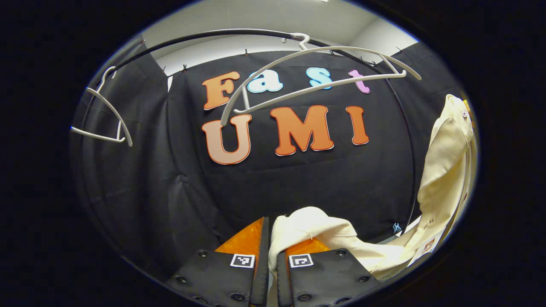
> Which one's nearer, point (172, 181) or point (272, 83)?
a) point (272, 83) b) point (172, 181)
b
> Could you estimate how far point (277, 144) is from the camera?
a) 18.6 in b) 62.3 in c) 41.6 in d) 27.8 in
d
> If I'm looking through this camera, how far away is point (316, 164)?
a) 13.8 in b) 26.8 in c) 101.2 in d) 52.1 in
b
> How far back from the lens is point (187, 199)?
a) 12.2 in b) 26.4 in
b
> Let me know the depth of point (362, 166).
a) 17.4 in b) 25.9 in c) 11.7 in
b
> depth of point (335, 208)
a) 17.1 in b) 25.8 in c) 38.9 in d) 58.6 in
b
